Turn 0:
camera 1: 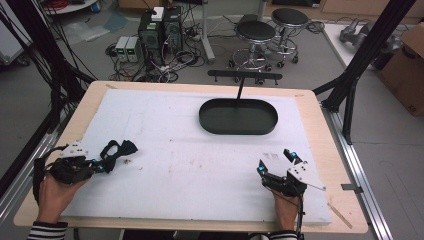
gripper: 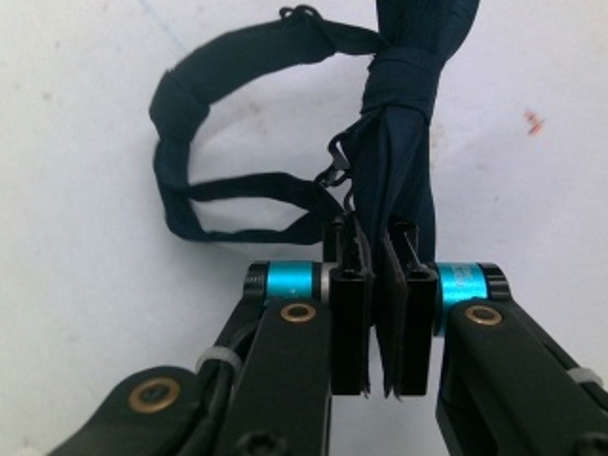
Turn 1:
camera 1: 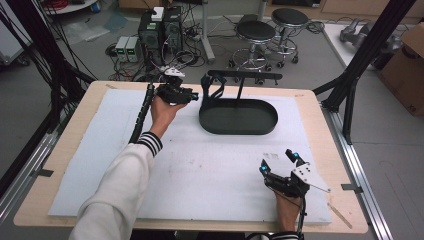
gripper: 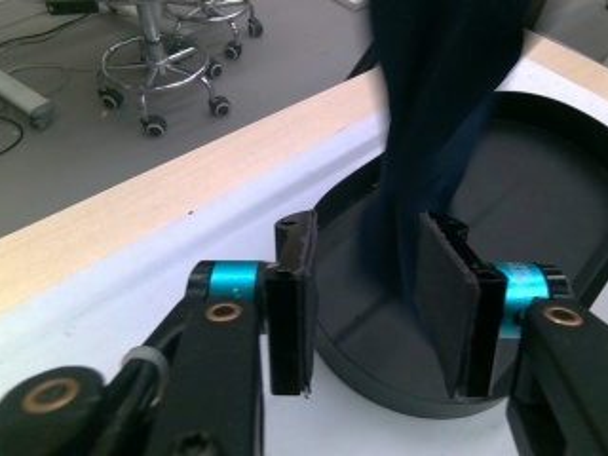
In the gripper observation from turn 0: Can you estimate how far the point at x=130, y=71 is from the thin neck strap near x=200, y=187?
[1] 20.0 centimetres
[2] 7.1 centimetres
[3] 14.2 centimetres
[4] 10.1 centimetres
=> [2] 7.1 centimetres
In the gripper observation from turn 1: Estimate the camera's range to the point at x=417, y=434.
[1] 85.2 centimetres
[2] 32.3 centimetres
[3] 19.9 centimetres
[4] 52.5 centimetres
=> [3] 19.9 centimetres
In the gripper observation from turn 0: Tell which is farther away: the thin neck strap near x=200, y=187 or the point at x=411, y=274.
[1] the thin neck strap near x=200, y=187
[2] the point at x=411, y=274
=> [1] the thin neck strap near x=200, y=187
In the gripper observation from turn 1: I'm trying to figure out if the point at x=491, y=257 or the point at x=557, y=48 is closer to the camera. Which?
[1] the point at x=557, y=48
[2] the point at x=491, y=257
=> [2] the point at x=491, y=257
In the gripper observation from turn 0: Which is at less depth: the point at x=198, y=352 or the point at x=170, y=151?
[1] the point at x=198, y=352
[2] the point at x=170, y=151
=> [1] the point at x=198, y=352
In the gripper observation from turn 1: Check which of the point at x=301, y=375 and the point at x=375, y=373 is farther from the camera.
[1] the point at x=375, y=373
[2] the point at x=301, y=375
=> [1] the point at x=375, y=373
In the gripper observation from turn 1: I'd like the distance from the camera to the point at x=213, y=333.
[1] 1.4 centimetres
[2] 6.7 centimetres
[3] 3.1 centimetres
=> [2] 6.7 centimetres
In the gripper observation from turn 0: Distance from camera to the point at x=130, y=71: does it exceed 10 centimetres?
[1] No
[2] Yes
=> [2] Yes
